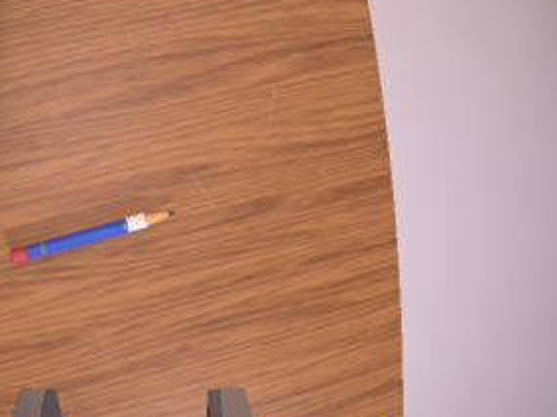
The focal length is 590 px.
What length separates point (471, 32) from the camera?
1295 millimetres

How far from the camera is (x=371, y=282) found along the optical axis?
1.157ft

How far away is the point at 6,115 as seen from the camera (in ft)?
0.85

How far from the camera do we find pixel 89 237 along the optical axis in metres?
0.28

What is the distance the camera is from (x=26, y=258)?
0.885 feet

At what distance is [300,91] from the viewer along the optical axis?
311mm

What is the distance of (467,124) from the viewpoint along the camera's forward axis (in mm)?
1337

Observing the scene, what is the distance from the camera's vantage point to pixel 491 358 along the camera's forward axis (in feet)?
5.02
